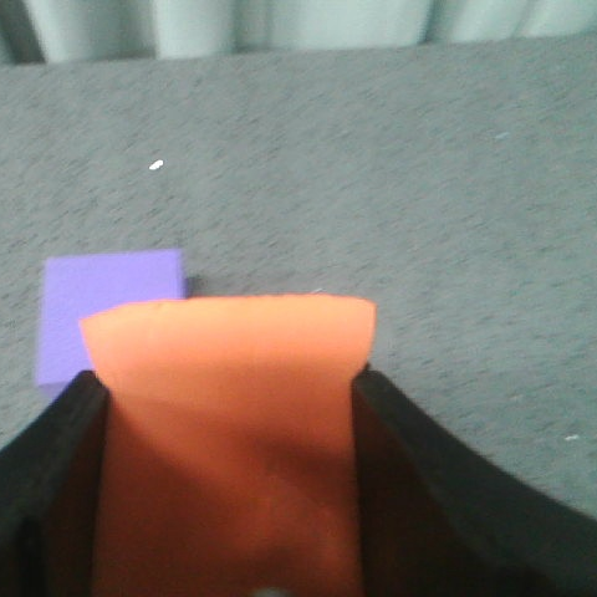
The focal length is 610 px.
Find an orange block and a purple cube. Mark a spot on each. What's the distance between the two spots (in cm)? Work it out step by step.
Orange block: pixel (229, 481), depth ≈ 10.7 cm
Purple cube: pixel (82, 285), depth ≈ 26.5 cm
Offset across the image ≈ 7.0 cm
Depth offset = 26.5 - 10.7 = 15.8 cm
Distance = sqrt(offset across the image^2 + depth offset^2) = sqrt(7.0^2 + 15.8^2) = 17.3 cm
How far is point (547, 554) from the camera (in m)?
0.06
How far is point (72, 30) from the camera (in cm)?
43.1
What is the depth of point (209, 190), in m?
0.37
